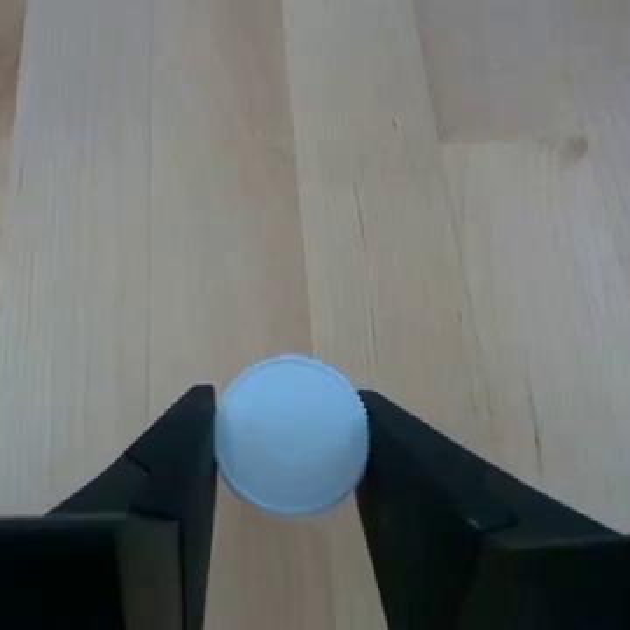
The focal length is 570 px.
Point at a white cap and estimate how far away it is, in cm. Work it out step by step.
Location: (291, 420)
Opposite edges: (292, 356), (292, 515)
Size in pixels = 515 - 356 = 159 px
Physical size ~ 2.6 cm
Depth = focal length * physical size / size in pixels = 570 * 2.6 / 159 = 9.3 cm
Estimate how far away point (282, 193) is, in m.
0.18
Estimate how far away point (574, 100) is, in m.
0.19
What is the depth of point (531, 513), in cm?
6.1
